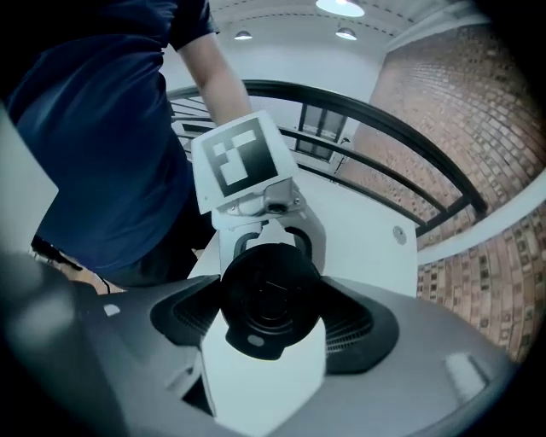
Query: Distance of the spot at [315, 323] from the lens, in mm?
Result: 88 mm from the camera.
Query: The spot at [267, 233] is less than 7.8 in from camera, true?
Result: No.
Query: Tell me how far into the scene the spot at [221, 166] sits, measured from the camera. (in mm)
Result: Roughly 104 mm.
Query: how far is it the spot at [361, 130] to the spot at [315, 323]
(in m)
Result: Roughly 4.677 m.
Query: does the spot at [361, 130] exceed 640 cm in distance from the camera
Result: No.
